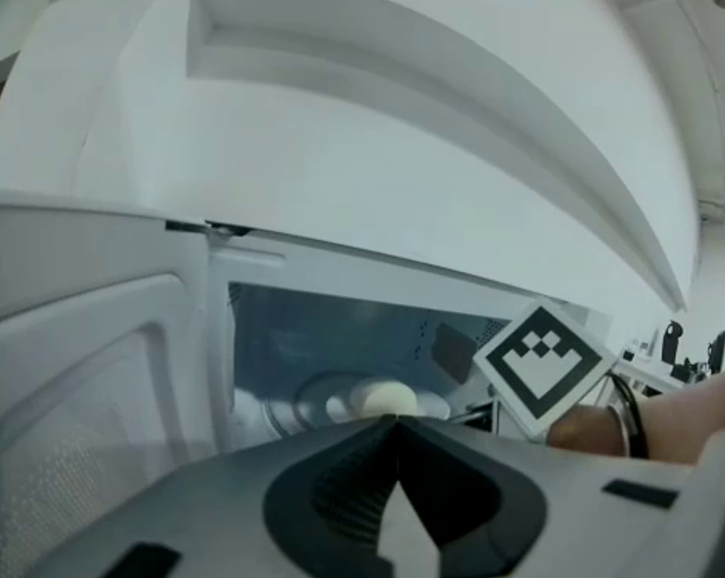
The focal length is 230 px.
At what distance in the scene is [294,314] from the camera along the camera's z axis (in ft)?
1.314

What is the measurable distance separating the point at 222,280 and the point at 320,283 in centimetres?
5.9

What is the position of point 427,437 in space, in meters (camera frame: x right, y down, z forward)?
(0.023, 0.057, 0.076)

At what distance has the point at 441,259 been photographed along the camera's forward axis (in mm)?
523

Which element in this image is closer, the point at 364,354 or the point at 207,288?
the point at 207,288

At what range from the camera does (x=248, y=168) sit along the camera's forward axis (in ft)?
1.343

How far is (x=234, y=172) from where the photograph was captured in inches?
15.95

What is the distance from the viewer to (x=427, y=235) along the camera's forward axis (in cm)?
50.6

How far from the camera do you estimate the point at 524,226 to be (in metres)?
0.560

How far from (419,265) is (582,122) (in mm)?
708

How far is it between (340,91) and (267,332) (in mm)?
496

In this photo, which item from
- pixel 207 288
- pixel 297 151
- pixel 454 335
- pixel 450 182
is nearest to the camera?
pixel 207 288

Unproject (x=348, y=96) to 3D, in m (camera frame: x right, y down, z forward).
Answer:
(-0.043, -0.404, 0.416)

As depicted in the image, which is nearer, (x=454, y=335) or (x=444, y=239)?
(x=454, y=335)

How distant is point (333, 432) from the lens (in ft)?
0.276

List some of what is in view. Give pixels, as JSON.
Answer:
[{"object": "bun", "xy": [384, 398]}]

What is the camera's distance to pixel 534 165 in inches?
20.96

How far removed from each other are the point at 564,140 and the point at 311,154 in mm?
675
